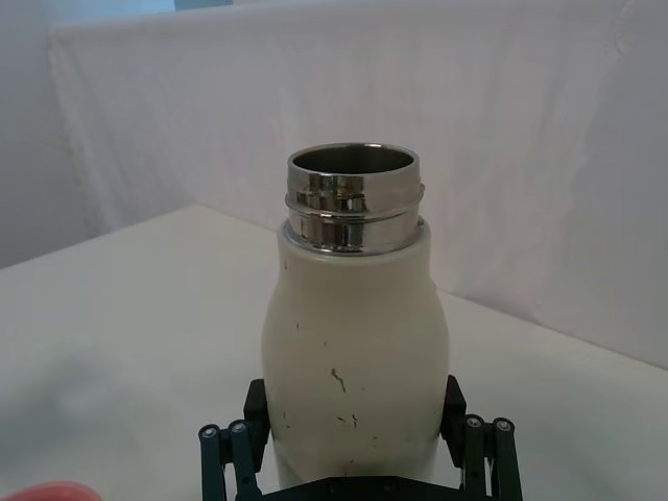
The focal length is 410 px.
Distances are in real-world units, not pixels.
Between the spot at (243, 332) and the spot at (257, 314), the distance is 3.0 cm.
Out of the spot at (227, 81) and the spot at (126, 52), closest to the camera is the spot at (227, 81).
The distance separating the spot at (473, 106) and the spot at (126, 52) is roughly 58.5 cm.
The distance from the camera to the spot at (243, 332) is 41.1 cm.
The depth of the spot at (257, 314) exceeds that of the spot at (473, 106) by 7.8 cm.
